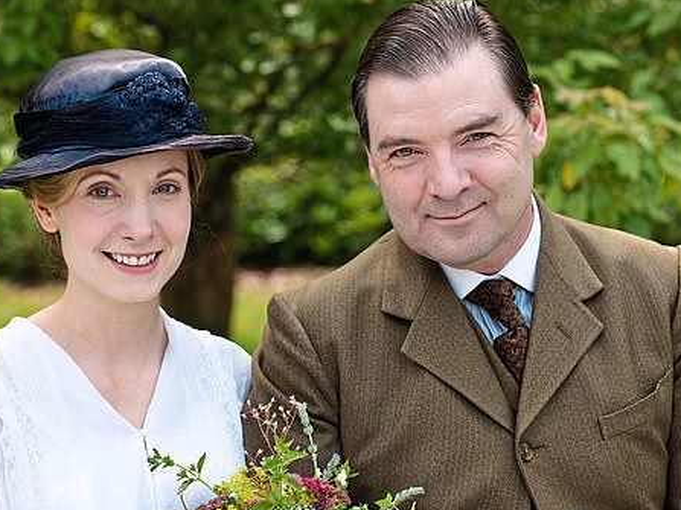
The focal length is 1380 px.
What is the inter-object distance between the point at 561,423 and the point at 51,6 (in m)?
2.37

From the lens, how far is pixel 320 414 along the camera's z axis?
9.17ft

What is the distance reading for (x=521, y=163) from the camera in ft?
8.96

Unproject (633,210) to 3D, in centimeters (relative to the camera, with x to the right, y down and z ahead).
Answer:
(84, -13, 398)

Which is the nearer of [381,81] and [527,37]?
[381,81]

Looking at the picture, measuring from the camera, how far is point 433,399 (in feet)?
9.08

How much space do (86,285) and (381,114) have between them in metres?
0.66

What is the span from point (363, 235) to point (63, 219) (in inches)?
295

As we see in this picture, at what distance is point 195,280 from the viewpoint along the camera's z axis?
19.2 feet

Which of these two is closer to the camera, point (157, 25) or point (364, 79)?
point (364, 79)

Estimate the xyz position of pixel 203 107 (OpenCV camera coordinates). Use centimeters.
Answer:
(-47, -51, 477)

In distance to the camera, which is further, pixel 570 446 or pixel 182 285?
pixel 182 285

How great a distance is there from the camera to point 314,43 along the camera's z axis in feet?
17.2

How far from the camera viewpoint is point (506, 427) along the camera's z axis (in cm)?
273

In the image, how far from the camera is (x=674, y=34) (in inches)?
176

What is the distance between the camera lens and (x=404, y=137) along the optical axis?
8.74 ft

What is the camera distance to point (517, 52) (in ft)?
9.09

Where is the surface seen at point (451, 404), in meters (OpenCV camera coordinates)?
(0.22, 0.30, 2.76)

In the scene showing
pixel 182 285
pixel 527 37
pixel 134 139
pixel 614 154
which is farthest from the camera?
pixel 182 285

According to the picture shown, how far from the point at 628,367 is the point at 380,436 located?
0.52m

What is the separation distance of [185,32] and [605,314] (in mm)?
2510

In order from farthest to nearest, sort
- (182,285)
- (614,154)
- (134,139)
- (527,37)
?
(182,285) > (527,37) > (614,154) > (134,139)

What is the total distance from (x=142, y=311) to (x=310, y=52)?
2631mm
